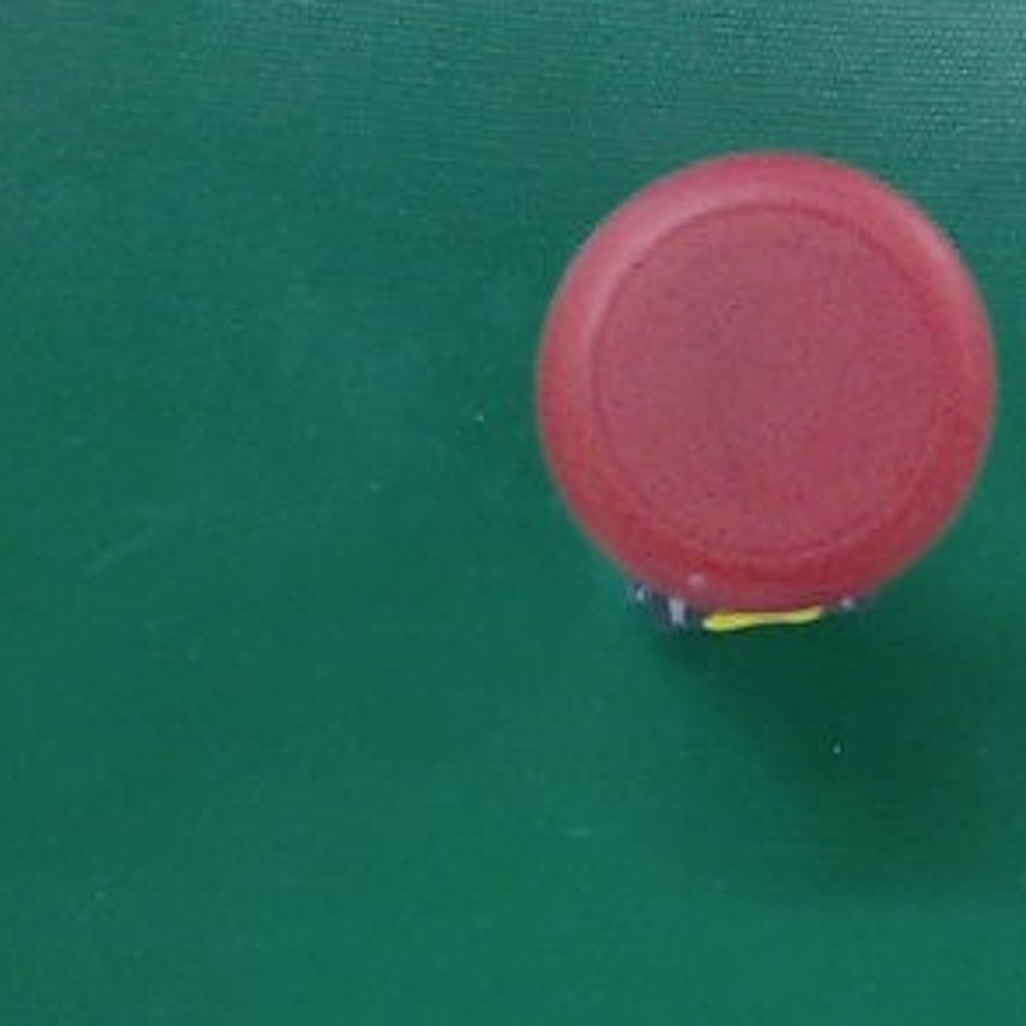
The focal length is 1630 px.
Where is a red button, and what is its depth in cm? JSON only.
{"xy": [772, 337], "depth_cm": 15.4}
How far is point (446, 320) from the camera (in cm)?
20.5
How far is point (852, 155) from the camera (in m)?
0.20
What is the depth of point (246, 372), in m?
0.20
